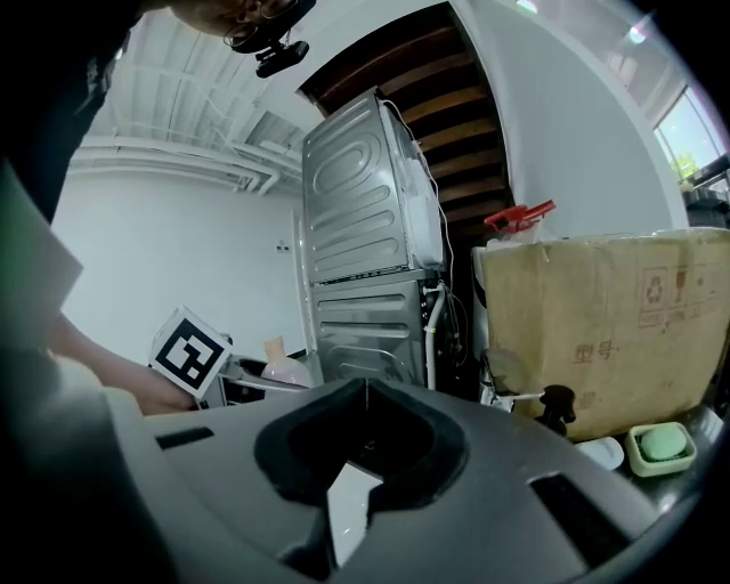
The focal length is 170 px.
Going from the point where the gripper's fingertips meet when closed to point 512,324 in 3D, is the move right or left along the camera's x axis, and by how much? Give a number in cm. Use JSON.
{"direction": "right", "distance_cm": 23.8}

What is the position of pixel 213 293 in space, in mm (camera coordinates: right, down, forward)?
(-1599, 13, 1445)

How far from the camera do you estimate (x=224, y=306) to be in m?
1.52

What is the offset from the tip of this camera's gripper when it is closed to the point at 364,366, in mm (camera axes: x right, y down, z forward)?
(-5, 234, 527)

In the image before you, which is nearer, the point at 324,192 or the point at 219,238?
the point at 324,192

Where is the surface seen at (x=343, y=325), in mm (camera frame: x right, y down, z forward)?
(-94, 132, 673)

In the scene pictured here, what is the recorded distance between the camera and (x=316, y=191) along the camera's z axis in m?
0.69

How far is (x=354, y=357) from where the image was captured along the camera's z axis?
2.159ft

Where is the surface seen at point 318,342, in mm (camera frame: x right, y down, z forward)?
(-227, 235, 772)

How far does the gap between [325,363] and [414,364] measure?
1.422ft

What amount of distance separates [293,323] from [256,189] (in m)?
1.85

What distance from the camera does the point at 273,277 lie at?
6.651 ft

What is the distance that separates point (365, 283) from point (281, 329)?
1.89 metres

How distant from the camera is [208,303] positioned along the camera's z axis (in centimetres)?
138.6

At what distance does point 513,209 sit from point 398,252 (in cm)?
34.7

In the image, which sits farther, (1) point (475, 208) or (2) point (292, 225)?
(2) point (292, 225)

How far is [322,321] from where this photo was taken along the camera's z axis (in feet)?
2.44

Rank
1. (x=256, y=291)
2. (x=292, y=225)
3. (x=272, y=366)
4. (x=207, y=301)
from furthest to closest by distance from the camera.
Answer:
(x=292, y=225) > (x=256, y=291) > (x=207, y=301) > (x=272, y=366)

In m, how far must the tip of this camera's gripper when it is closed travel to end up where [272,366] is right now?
0.18

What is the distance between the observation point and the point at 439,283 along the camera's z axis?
602 mm

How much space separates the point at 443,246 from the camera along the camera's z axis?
2.313 feet

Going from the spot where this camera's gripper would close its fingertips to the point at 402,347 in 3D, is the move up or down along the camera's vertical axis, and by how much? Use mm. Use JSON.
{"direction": "down", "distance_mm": 126}

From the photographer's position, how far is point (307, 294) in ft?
7.88

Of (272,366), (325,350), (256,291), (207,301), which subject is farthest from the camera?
(256,291)

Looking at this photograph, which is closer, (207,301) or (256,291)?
(207,301)

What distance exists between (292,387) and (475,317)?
3.968 ft

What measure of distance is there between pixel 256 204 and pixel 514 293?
259.4cm
